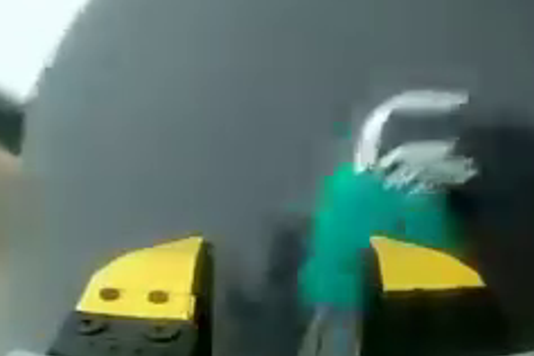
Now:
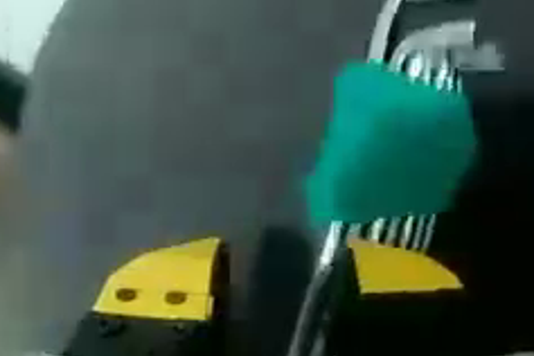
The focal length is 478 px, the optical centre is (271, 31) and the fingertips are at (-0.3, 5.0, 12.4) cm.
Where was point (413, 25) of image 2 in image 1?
[400, 138]
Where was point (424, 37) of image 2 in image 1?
[410, 149]
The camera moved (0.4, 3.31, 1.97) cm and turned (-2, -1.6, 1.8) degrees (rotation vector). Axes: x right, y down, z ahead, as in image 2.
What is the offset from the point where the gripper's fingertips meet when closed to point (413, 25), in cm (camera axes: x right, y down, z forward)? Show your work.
Match in image 1: (400, 138)
Lens distortion: small
Corrected for the turn = (400, 138) rotated by (2, 1.6, -1.8) degrees = (417, 117)
Shift in y = 117 - 25 = 92 px
Pixels from centre = 117 - 31 = 86 px
Depth = (focal length * move down - pixels from centre * move ahead) / shift = (478 * 3.31 - 86 * 1.97) / 92 = (1582.18 - 169.42) / 92 = 1412.76 / 92 = 15.4 cm
Right of the camera ≈ 4.7 cm
Down from the camera ≈ -0.2 cm
Offset = (right, down, depth) - fingertips = (4.7, -0.2, 15.4) - (-0.3, 5.0, 12.4) = (5.0, -5.2, 3.0) cm
Between the fingers? no
